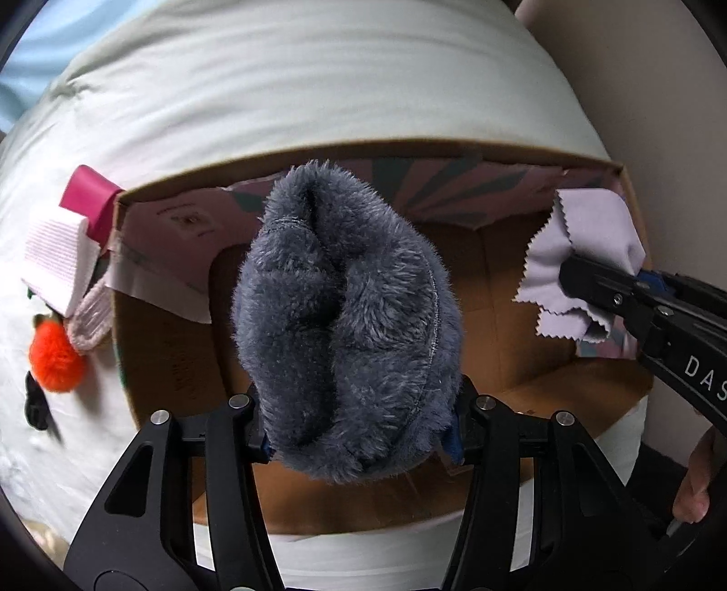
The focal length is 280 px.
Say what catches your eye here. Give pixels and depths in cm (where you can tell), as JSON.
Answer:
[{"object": "orange pom-pom", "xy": [54, 358]}, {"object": "open cardboard box", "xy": [495, 291], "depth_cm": 17.3}, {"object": "pale green bedding", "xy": [317, 91], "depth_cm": 18.8}]

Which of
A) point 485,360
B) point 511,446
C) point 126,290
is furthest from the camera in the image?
point 485,360

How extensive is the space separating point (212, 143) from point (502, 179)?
20.8cm

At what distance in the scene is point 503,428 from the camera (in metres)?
0.062

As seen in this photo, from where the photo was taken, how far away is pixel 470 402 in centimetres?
7.8

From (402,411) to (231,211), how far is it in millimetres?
115

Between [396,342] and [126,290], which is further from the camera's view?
[126,290]

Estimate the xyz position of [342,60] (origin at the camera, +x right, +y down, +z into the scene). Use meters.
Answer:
(-0.017, -0.203, 0.193)

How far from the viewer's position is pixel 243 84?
0.185m

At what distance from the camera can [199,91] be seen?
7.17 inches

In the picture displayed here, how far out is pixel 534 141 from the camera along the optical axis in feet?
0.643

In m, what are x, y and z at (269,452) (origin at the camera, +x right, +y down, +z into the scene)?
(-0.026, 0.047, 0.065)

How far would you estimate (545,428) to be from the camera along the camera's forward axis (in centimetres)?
6.4

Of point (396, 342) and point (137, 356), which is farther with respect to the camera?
point (137, 356)

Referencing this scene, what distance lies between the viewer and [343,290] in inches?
2.79

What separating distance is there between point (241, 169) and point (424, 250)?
0.077 meters

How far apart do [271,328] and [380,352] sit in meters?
0.027

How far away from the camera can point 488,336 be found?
17.1cm
